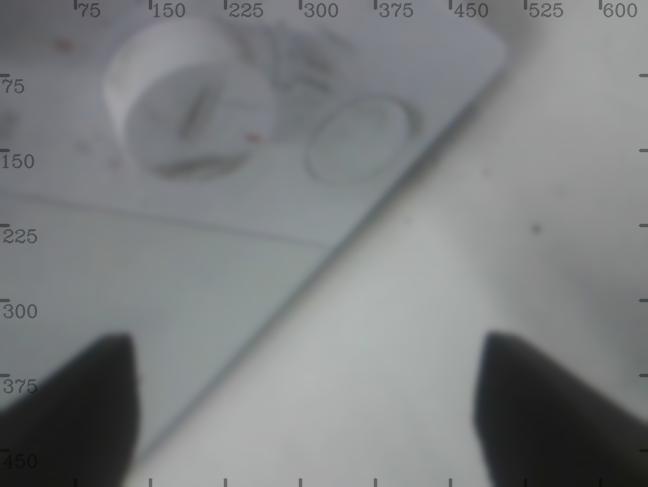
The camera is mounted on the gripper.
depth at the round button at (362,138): 6.9 inches.
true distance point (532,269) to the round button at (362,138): 2.5 inches.
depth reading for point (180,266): 7.4 inches.
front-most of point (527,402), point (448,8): Point (527,402).
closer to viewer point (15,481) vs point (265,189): Point (15,481).
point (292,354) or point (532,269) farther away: Point (292,354).
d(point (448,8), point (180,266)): 4.2 inches.
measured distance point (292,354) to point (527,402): 6.4 inches.
